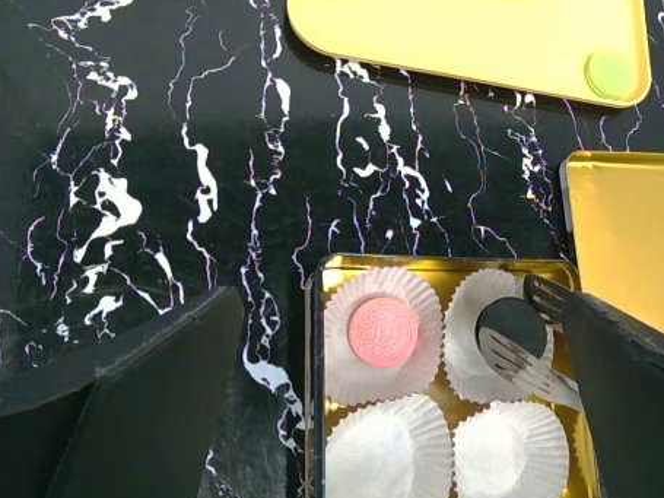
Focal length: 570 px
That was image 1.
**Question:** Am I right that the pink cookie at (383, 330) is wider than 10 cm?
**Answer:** no

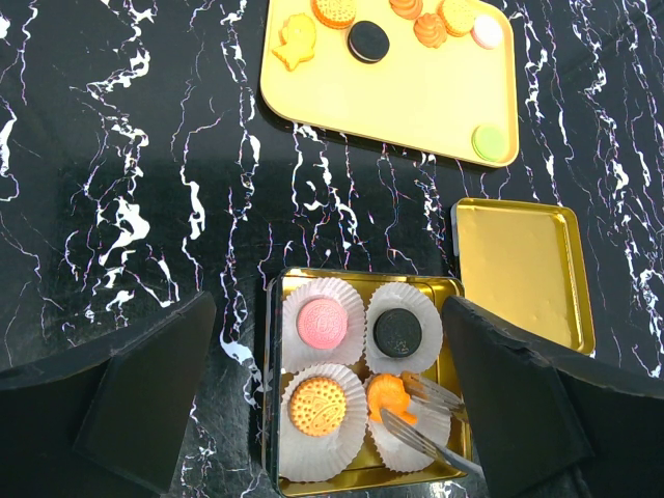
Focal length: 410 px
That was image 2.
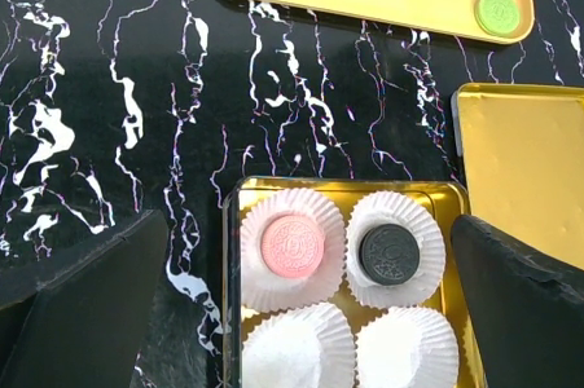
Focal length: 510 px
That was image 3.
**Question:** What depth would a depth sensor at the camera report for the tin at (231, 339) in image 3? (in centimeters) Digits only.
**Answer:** 31.0

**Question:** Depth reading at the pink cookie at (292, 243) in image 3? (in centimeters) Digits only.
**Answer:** 35.3

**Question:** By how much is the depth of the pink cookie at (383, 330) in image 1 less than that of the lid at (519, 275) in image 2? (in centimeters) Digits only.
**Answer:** 9.8

